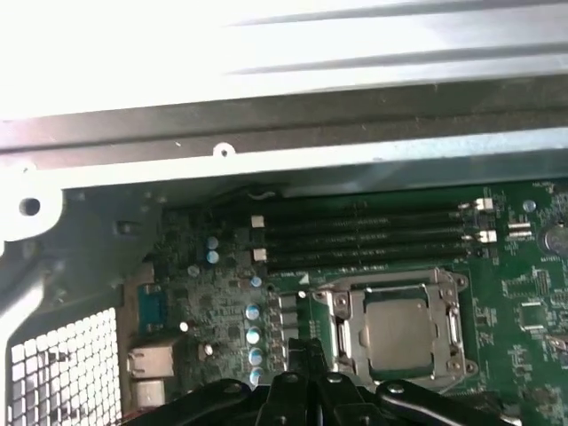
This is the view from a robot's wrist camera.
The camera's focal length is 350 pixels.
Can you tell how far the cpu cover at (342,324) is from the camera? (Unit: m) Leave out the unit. 0.225
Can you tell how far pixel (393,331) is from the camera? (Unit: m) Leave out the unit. 0.221
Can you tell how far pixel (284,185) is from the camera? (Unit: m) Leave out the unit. 0.216
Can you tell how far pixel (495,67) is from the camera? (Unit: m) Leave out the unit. 0.257
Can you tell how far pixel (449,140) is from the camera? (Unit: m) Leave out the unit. 0.087
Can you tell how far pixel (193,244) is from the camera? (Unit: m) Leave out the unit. 0.234
